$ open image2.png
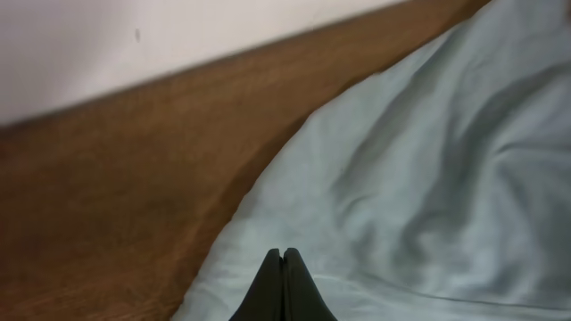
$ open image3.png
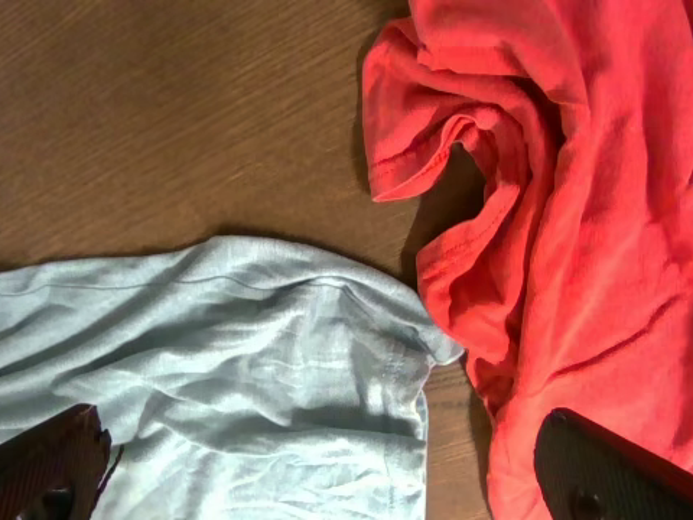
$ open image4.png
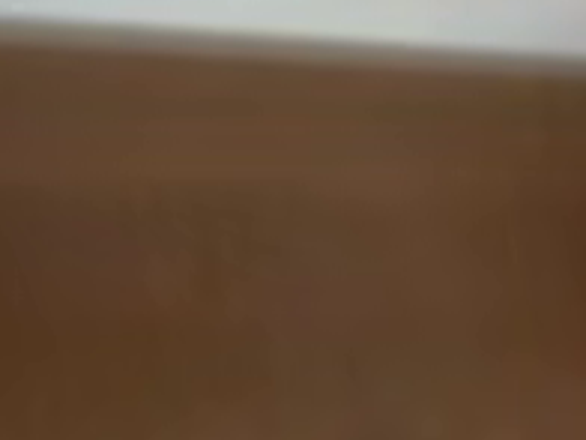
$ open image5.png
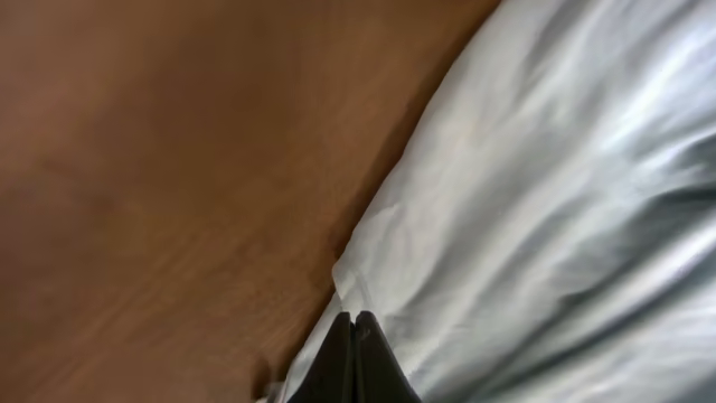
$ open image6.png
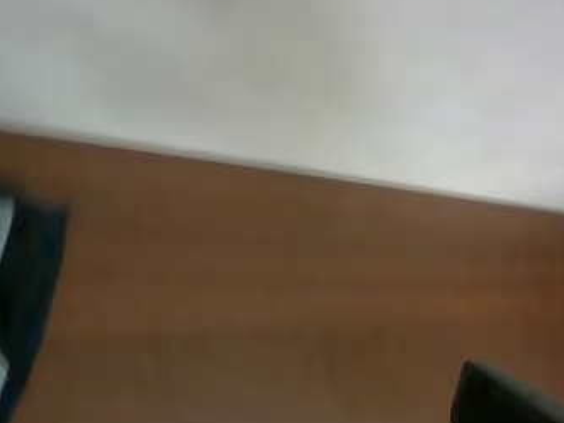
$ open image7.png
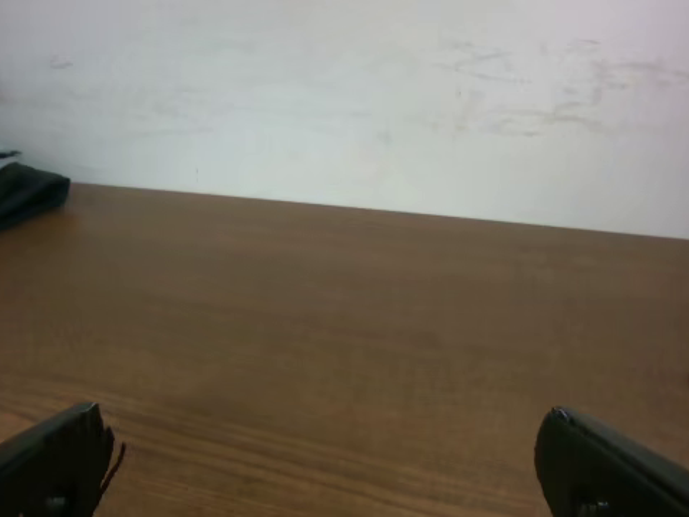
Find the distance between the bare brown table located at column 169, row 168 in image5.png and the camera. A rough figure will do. Approximately 20 cm.
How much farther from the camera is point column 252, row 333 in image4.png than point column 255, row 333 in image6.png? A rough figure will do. 20 cm.
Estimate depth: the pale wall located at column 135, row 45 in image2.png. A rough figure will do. Approximately 14 cm.
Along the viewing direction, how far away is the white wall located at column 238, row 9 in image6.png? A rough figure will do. Approximately 30 cm.
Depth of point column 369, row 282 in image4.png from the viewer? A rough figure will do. Approximately 73 cm.
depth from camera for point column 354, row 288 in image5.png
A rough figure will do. Approximately 20 cm.
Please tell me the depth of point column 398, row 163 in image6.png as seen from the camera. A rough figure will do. Approximately 58 cm.
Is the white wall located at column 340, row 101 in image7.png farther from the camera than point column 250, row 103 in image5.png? Yes.
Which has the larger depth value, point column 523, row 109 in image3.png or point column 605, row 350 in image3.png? Point column 605, row 350 in image3.png.
